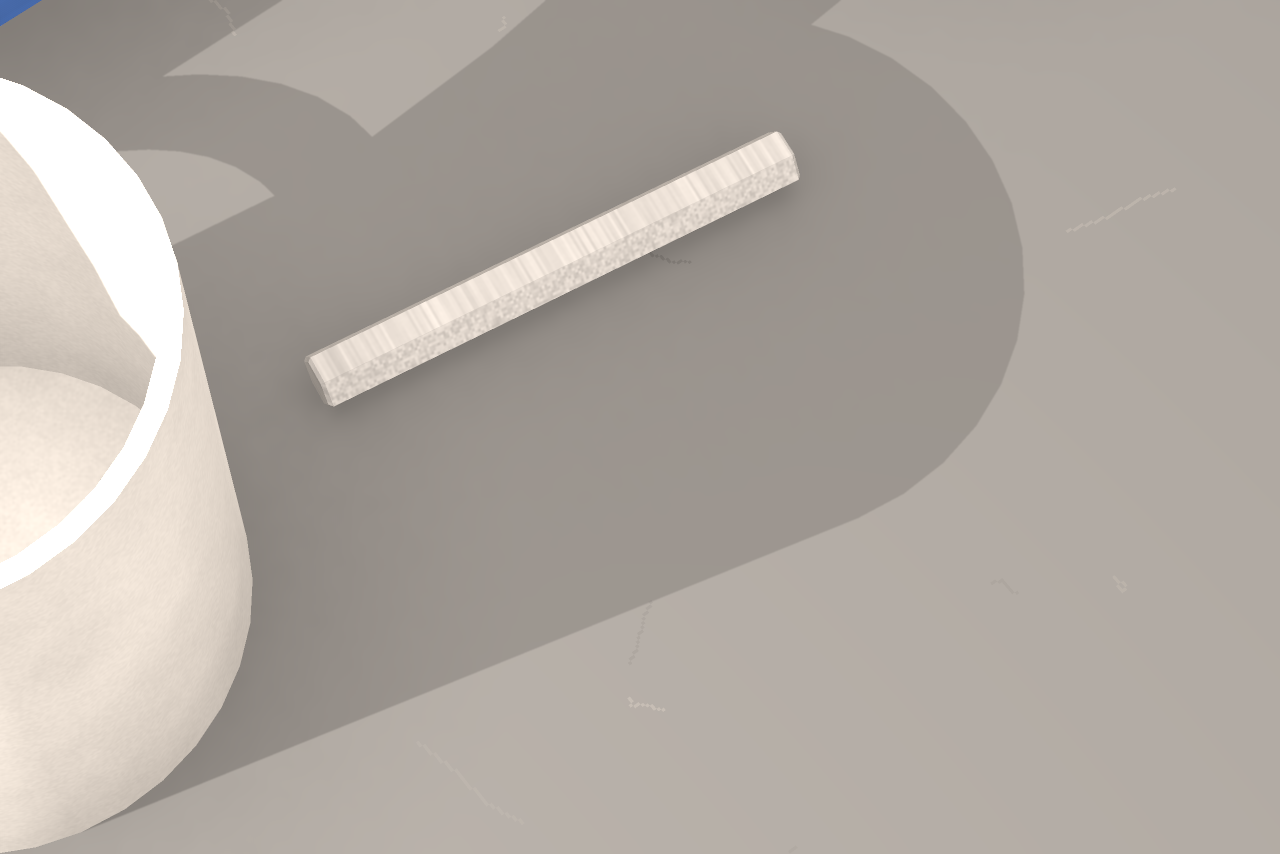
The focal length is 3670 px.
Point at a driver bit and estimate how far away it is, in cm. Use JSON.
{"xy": [551, 268], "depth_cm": 53.8}
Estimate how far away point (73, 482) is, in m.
0.53
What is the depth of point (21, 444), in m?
0.53
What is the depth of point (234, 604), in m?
0.51
